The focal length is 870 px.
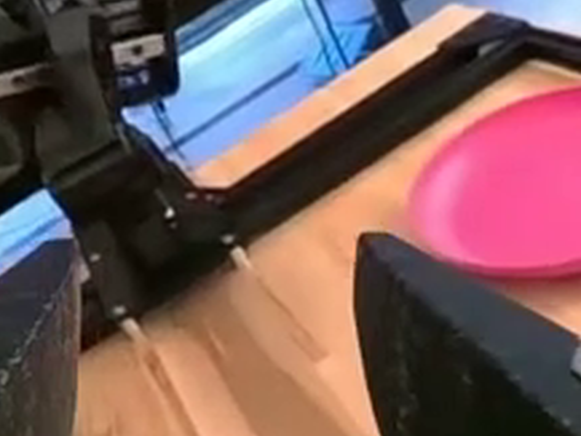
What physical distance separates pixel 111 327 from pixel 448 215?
292mm

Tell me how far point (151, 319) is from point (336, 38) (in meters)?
2.678

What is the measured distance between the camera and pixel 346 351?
601mm

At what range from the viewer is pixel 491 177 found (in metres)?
0.669

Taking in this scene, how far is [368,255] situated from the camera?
10.3cm

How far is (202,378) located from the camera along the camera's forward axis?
0.640 metres

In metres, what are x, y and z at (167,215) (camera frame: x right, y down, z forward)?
(-0.105, -0.003, 0.731)

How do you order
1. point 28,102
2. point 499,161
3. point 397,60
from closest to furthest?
point 28,102, point 499,161, point 397,60

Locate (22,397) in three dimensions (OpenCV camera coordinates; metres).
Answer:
(-0.023, 0.015, 0.073)

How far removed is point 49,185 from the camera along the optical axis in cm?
67.0

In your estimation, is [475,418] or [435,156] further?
[435,156]

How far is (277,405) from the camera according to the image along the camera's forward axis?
0.589 meters

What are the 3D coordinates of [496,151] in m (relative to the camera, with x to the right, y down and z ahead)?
(0.150, -0.052, 0.686)

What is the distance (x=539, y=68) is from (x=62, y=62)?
51.3 centimetres

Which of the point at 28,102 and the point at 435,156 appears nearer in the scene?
the point at 28,102

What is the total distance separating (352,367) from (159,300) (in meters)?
0.216

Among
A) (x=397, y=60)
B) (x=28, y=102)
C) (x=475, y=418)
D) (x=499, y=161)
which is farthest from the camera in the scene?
(x=397, y=60)

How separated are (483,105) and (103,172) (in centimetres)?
32.7

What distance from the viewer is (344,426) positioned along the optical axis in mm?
550

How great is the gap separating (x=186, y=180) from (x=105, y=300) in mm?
131

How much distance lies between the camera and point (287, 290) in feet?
2.237

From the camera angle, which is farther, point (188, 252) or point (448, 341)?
point (188, 252)

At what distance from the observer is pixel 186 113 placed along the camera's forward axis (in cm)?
335.9
